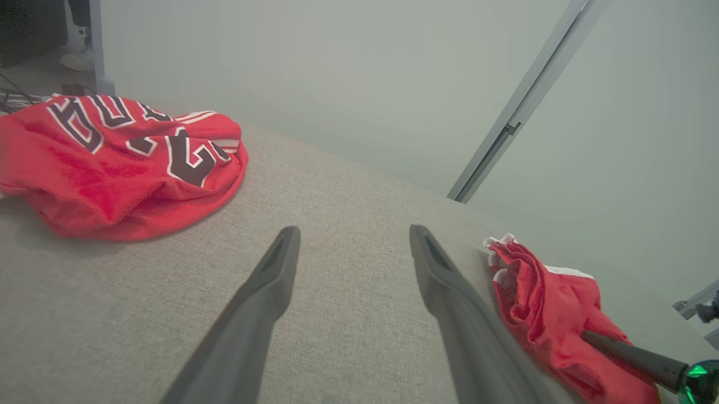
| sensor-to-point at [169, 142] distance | 227 millimetres |
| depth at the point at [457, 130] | 696 millimetres |
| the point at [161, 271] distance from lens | 184 millimetres |
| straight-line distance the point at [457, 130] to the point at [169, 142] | 629 millimetres |
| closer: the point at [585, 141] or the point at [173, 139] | the point at [173, 139] |
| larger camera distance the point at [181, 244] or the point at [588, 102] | the point at [588, 102] |
